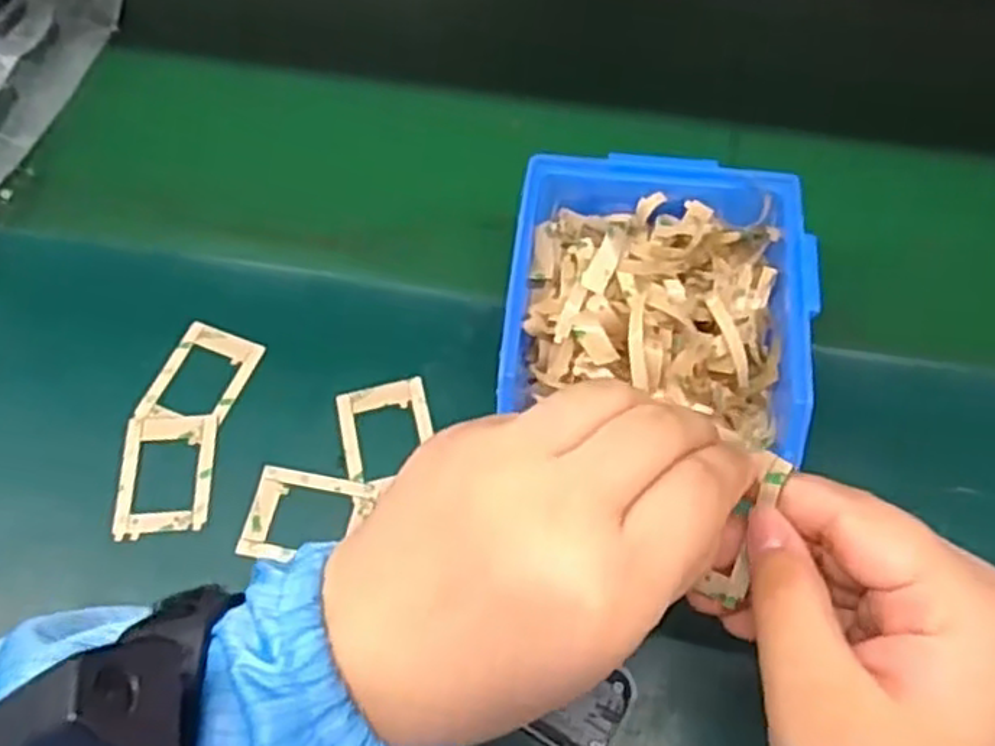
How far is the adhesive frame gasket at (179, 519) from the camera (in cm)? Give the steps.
Endpoints: (164, 413), (164, 532)
Real size ≈ 5.3 cm
Size in the image = 532 - 413 = 119 px
Focal length ≈ 880 px
Distance from the camera = focal length × real size / size in the image = 880 × 5.3 / 119 = 39.2 cm
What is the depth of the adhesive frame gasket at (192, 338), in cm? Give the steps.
Endpoints: (197, 321), (138, 417)
Real size ≈ 5.3 cm
Size in the image = √((197 - 138)² + (417 - 321)²) = 113 px
Distance from the camera = focal length × real size / size in the image = 880 × 5.3 / 113 = 41.3 cm
